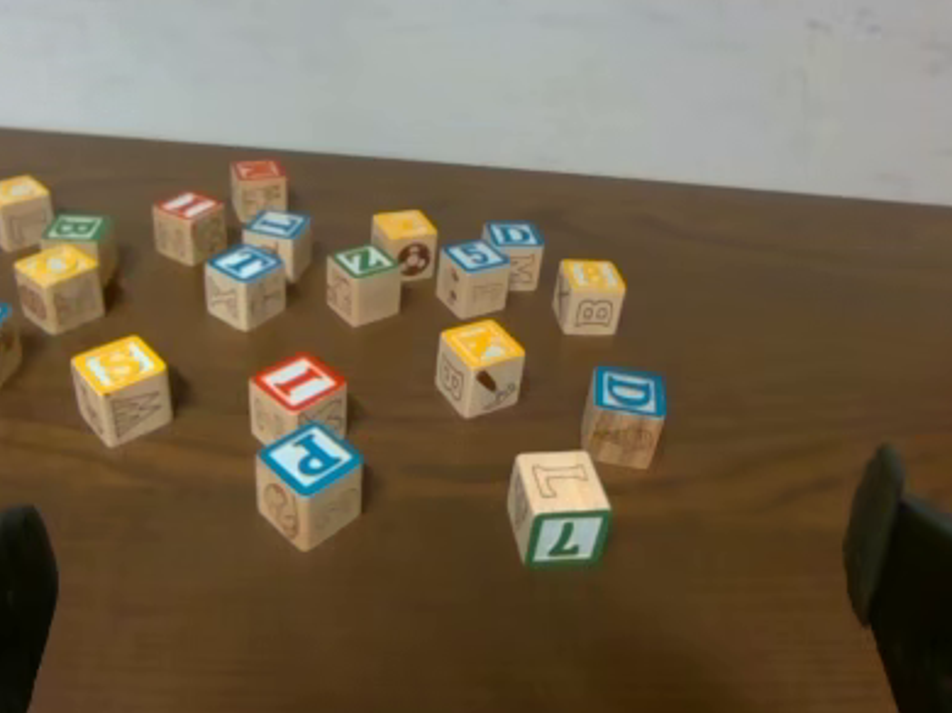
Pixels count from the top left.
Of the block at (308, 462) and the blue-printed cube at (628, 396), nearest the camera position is the block.
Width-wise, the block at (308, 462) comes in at 4 centimeters.
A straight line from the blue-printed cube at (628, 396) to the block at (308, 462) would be 14 centimeters long.
